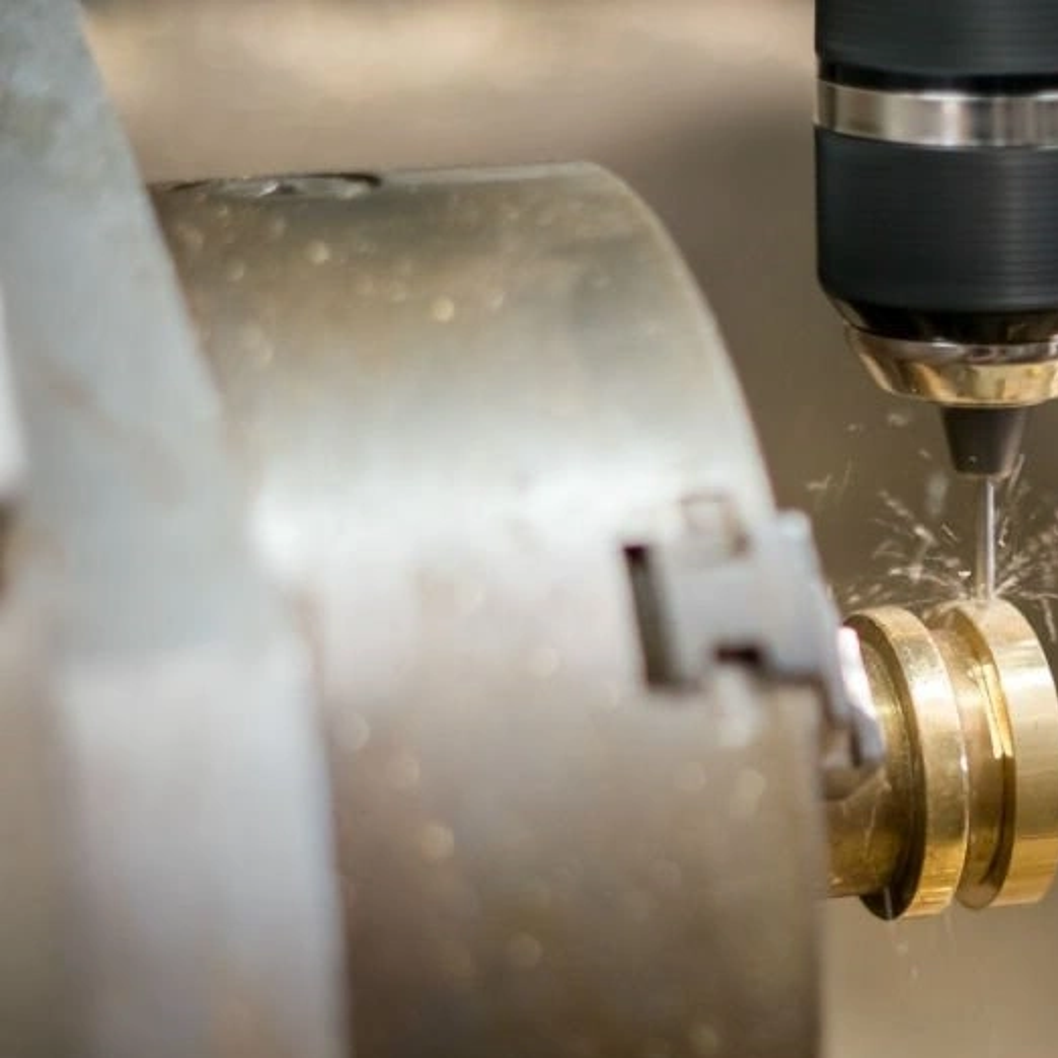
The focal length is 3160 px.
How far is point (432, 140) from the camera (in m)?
0.465
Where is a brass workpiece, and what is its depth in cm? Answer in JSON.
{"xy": [955, 767], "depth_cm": 36.2}
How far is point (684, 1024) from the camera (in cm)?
29.9
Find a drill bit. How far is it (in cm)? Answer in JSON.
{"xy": [986, 542], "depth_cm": 45.7}
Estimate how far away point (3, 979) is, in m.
0.267
